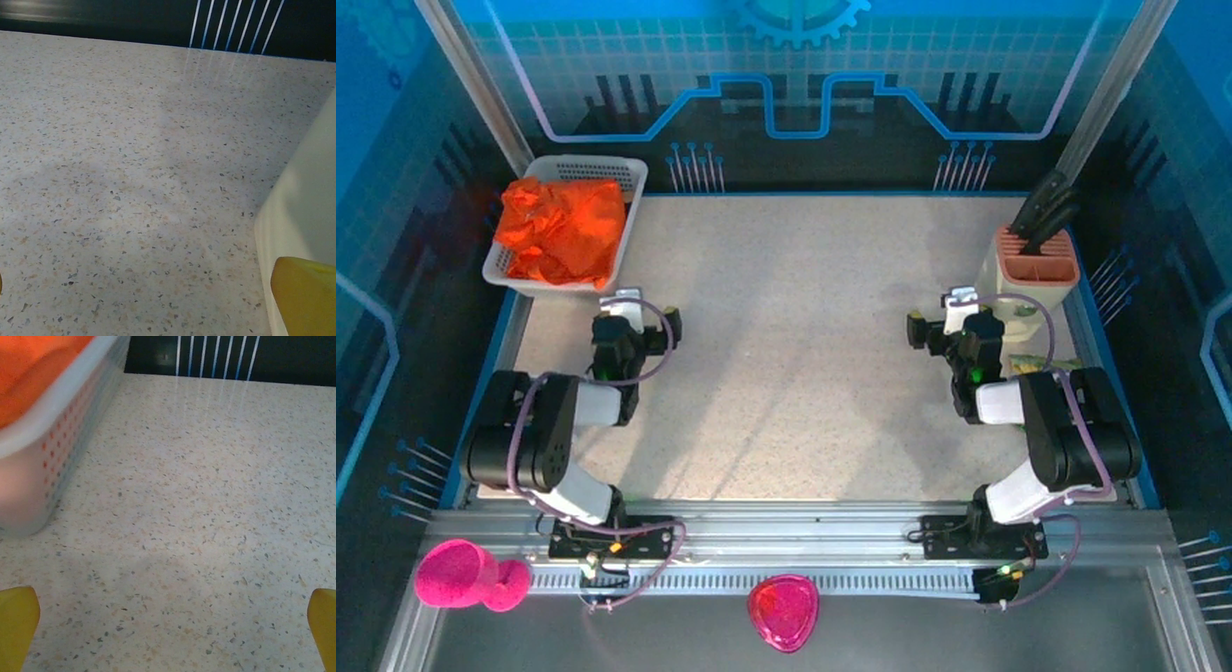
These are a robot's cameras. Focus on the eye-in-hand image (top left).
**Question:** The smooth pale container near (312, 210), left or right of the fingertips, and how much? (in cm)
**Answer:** right by 9.1 cm

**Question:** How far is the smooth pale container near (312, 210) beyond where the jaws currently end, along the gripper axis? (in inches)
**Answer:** 1.9 in

